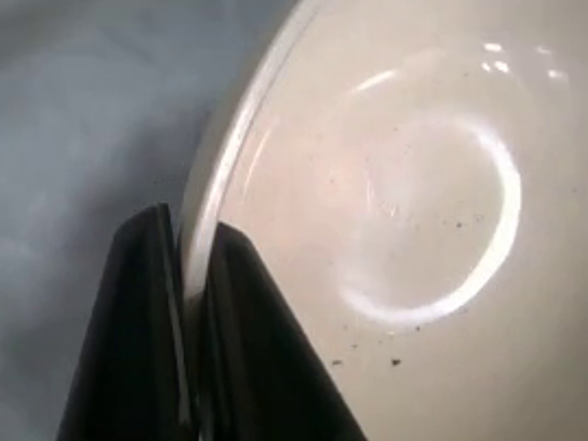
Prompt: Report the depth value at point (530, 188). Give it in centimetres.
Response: 19.8 centimeters

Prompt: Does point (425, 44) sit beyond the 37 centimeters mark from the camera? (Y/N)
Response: N

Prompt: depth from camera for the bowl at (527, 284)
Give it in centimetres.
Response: 20.0 centimeters

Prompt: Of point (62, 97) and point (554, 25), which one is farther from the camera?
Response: point (62, 97)

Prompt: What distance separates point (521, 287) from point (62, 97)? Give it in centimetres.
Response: 53.2 centimeters

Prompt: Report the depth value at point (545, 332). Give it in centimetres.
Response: 19.9 centimeters

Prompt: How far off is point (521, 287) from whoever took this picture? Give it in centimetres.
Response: 20.0 centimeters

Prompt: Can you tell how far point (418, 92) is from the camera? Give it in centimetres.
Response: 18.4 centimeters

